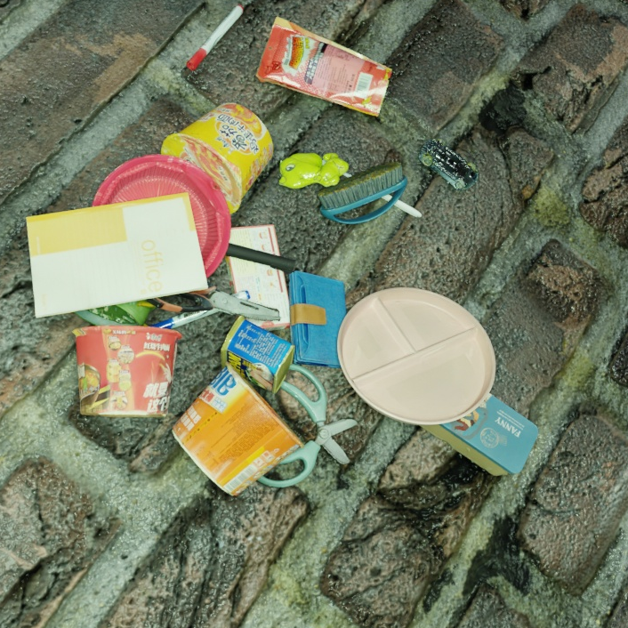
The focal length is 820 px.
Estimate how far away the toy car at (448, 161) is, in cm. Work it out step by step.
Opposite edges: (422, 145), (474, 184)
Real span across the line of sight ≈ 10.6 cm
Apparent span = √((474 − 422)² + (184 − 145)²) = 65 px
Depth = focal length × real span ÷ apparent span = 820 × 10.6 ÷ 65 = 133.7 cm
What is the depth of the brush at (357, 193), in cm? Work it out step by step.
Opposite edges: (322, 215), (406, 178)
Real span across the line of sight ≈ 14.1 cm
Apparent span = √((406 − 322)² + (215 − 178)²) = 92 px
Depth = focal length × real span ÷ apparent span = 820 × 14.1 ÷ 92 = 125.7 cm
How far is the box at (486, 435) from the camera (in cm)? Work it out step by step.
Opposite edges: (422, 426), (537, 436)
Real span across the line of sight ≈ 17.0 cm
Apparent span = √((537 − 422)² + (436 − 426)²) = 115 px
Depth = focal length × real span ÷ apparent span = 820 × 17.0 ÷ 115 = 121.2 cm
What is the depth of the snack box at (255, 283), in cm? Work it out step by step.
Opposite edges: (247, 226), (269, 329)
Real span across the line of sight ≈ 15.3 cm
Apparent span = √((269 − 247)² + (329 − 226)²) = 105 px
Depth = focal length × real span ÷ apparent span = 820 × 15.3 ÷ 105 = 119.5 cm
